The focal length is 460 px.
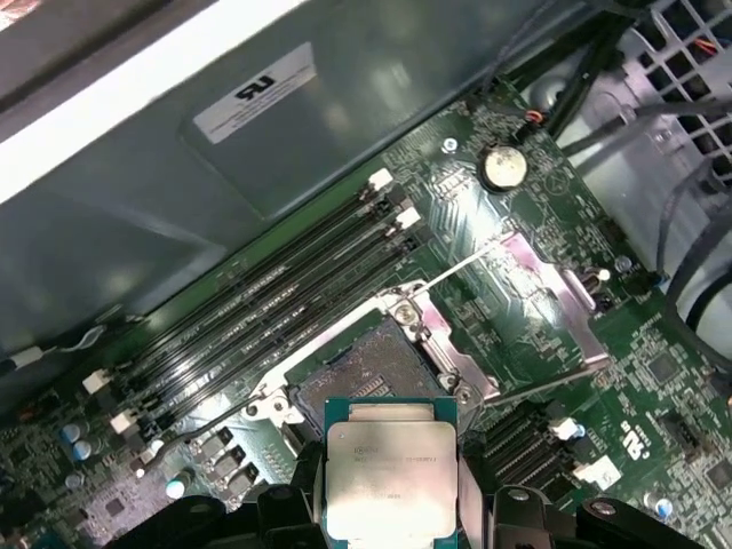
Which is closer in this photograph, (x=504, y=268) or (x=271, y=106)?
(x=271, y=106)

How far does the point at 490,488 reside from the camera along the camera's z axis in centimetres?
11.6

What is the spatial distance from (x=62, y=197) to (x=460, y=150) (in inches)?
6.74

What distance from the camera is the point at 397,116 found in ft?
0.612

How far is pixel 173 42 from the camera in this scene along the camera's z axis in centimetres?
6.1

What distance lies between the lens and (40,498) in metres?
0.201

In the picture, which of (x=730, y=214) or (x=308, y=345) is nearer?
(x=730, y=214)

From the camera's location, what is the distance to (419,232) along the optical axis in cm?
19.3

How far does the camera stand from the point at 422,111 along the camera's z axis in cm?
20.6

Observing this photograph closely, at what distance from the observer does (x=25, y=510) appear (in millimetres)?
197

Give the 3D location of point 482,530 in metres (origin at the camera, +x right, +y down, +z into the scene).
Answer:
(0.030, 0.063, 0.114)

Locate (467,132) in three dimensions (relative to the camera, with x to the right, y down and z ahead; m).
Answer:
(0.049, -0.071, 0.217)

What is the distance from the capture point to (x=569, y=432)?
0.194 meters

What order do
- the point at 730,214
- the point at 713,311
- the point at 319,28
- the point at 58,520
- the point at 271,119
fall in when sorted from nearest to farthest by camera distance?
the point at 319,28 < the point at 271,119 < the point at 730,214 < the point at 58,520 < the point at 713,311

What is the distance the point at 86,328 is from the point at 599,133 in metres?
0.260

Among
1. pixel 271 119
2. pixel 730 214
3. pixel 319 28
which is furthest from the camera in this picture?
pixel 730 214

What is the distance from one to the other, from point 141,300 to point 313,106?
120 mm

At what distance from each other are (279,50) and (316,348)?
0.464ft

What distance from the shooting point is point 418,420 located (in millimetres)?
153

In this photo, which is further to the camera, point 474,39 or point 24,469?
point 24,469

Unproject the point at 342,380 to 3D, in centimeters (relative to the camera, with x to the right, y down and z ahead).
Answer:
(-1.0, 4.5, 20.6)

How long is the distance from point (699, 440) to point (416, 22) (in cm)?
21.8

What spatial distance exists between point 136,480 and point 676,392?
0.257 metres
